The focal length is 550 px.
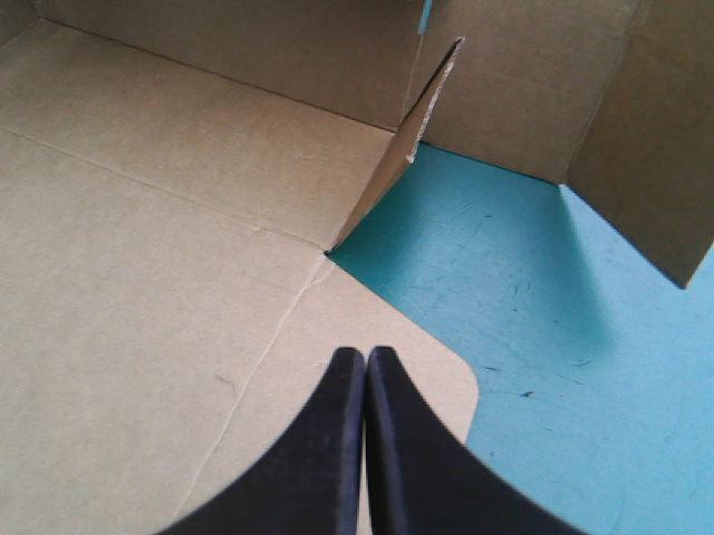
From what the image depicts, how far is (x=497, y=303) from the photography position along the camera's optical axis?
11.03 inches

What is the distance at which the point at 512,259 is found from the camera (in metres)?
0.296

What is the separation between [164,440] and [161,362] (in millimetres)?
36

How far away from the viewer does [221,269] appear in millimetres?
285

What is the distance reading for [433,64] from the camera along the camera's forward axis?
0.984 ft

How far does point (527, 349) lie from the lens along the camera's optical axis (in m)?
0.267

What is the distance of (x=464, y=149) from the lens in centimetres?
33.8

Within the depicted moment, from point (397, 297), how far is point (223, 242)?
9.7cm

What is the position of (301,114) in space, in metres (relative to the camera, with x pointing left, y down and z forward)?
(0.034, -0.081, 0.350)

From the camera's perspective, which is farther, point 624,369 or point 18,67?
point 18,67

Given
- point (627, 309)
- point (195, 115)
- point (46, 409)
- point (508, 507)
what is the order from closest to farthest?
point (508, 507) → point (46, 409) → point (627, 309) → point (195, 115)

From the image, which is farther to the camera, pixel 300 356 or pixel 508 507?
pixel 300 356

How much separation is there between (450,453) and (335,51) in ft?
0.913

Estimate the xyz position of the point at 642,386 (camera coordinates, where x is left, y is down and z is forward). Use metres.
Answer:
(-0.133, 0.068, 0.259)

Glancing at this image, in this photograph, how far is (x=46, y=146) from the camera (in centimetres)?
32.6

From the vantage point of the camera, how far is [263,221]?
0.303 m

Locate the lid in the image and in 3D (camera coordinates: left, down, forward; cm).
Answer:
(145,280), at (10.6, 2.0, 27.9)

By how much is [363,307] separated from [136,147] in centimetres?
16.8
